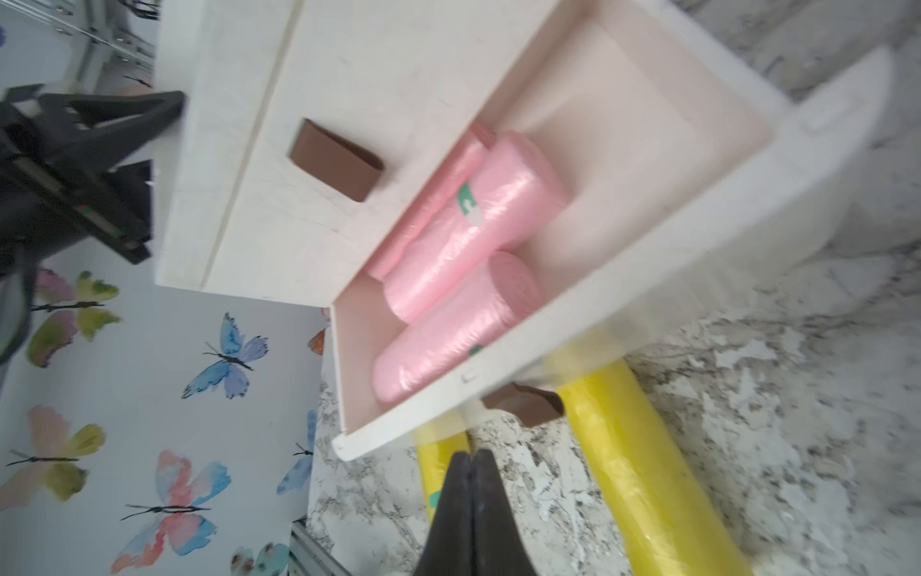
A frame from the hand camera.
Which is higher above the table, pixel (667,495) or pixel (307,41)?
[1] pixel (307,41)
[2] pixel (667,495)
1
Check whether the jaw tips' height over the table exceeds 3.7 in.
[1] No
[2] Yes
2
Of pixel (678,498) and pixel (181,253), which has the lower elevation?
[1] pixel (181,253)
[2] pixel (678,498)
2
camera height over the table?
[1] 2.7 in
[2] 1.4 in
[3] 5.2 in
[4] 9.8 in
4
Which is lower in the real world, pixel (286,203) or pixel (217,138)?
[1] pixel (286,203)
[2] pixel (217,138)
1
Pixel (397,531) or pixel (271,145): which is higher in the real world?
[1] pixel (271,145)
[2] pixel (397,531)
1
